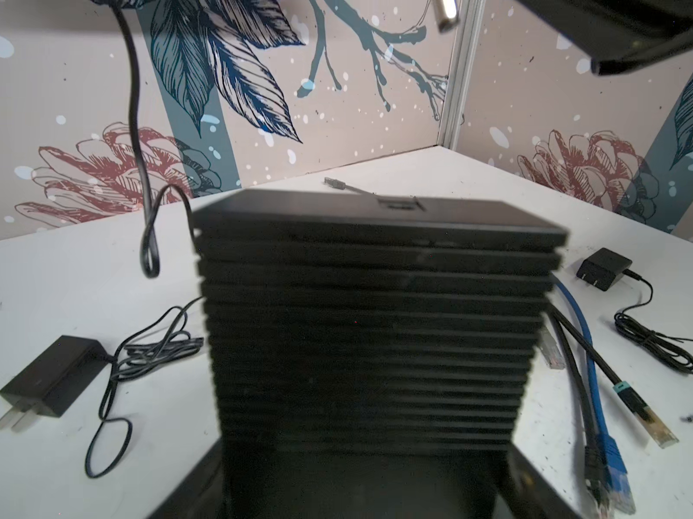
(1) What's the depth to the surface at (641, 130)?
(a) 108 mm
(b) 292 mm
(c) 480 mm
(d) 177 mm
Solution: c
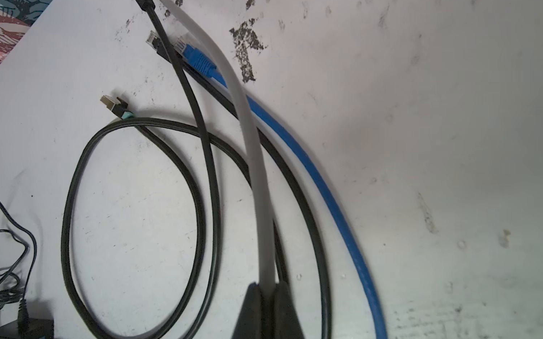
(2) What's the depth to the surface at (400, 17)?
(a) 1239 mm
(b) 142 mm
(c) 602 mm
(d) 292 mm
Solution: b
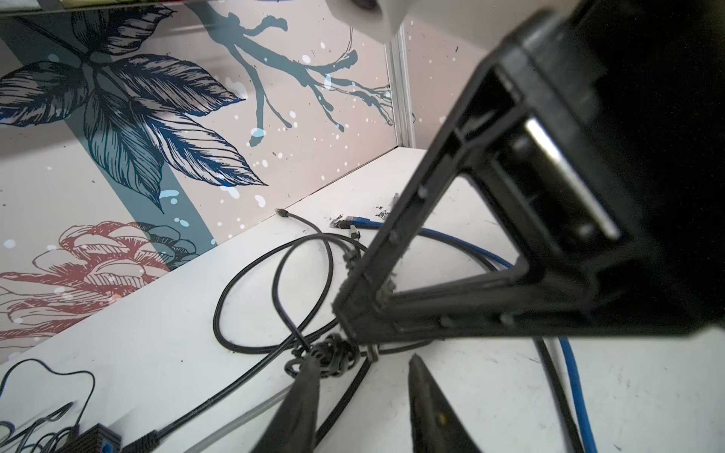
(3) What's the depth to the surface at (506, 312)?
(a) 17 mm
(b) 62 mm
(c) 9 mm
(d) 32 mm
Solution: b
